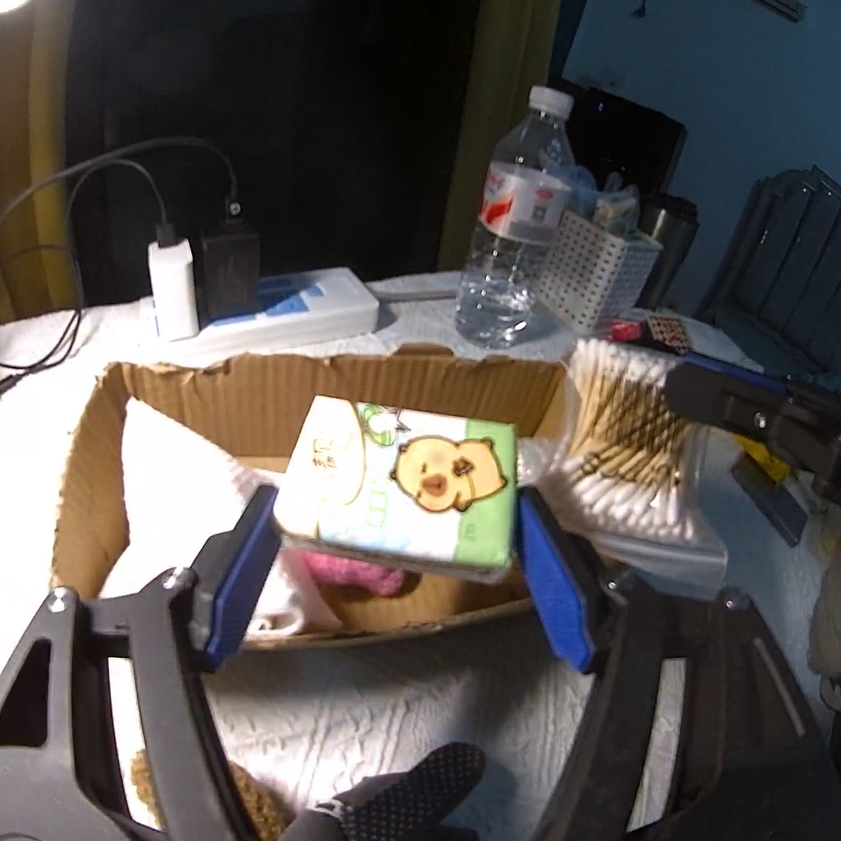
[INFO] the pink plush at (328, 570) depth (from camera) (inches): 6.9
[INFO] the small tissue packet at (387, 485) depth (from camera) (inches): 4.3
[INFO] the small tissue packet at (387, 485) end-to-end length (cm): 6.2
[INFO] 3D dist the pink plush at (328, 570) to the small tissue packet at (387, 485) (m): 0.091
